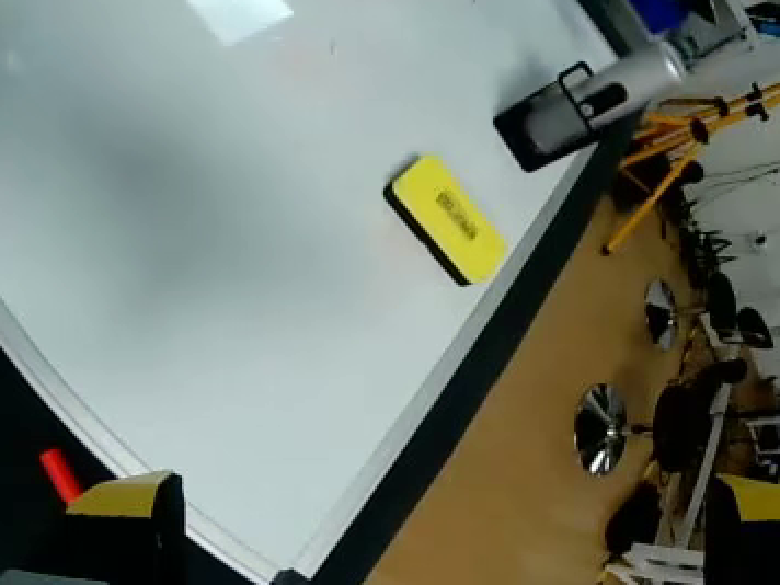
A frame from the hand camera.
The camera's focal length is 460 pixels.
- the yellow eraser length estimate: 11.0cm
